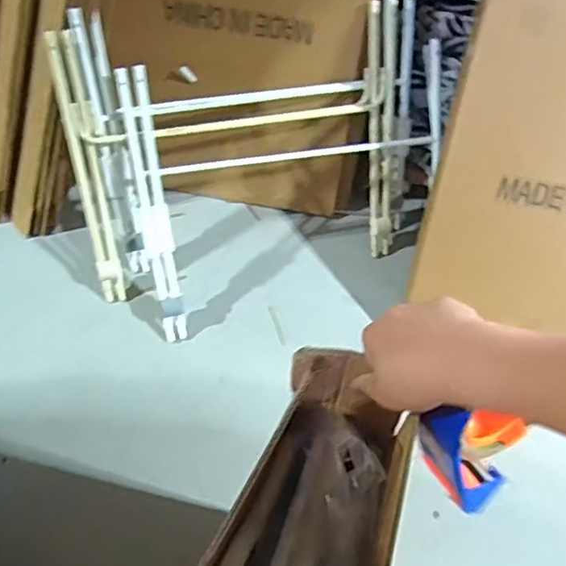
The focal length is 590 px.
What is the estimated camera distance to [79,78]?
1.23 metres

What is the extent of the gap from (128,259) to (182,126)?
0.34 meters

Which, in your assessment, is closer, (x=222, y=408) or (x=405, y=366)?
(x=405, y=366)

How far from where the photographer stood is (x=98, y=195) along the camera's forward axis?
4.388ft

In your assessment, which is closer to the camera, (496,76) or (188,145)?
(496,76)

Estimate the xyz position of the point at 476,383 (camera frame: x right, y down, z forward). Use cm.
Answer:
(11.9, 6.1, 35.9)

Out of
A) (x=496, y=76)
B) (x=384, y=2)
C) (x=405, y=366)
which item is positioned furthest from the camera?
(x=384, y=2)

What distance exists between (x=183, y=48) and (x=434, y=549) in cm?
127.7

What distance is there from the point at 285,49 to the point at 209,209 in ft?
1.51

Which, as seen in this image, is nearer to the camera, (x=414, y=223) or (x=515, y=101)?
(x=515, y=101)

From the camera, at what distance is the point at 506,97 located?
1178mm

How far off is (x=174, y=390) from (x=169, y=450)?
0.430 ft

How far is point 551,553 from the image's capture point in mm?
1228

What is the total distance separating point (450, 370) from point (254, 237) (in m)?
1.19

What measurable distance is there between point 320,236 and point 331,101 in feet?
1.17

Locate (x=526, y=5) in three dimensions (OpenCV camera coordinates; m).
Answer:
(0.460, -0.523, 1.092)

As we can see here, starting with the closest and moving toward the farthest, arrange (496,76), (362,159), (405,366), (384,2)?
1. (405,366)
2. (496,76)
3. (384,2)
4. (362,159)

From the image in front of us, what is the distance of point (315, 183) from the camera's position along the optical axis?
154.5 cm

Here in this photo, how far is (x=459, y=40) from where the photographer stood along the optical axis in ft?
4.46

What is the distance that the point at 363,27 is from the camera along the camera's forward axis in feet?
4.32

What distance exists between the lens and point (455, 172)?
4.107 feet

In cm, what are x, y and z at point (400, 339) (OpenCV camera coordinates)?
(8.3, 4.0, 41.4)

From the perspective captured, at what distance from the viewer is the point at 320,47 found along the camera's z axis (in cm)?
138.1
